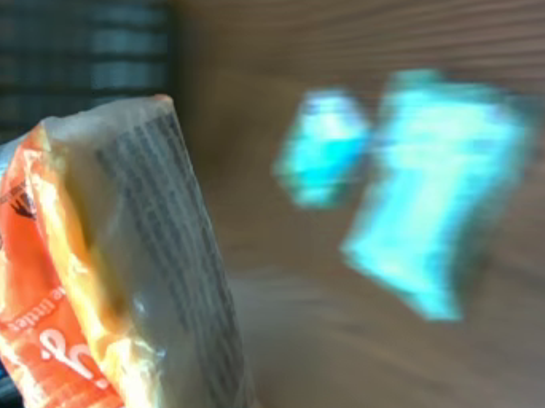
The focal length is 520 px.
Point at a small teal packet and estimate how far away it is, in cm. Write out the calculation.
Pixel: (458, 137)
Edge pixels: (380, 176), (500, 213)
Size in pixels = sqrt((500 - 380)^2 + (213 - 176)^2) = 126 px
Physical size: about 6.7 cm
Depth = focal length * physical size / size in pixels = 520 * 6.7 / 126 = 27.7 cm
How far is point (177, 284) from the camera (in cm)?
8.5
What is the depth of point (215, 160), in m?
0.560
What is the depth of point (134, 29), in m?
0.550
